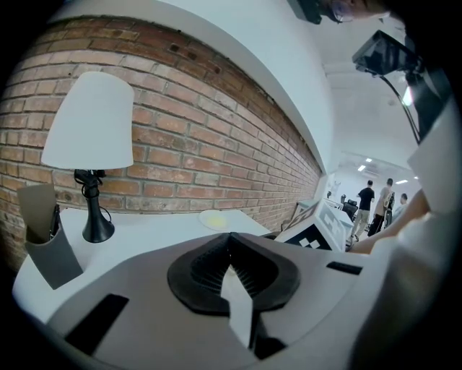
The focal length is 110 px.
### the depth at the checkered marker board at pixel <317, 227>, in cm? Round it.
approximately 9 centimetres

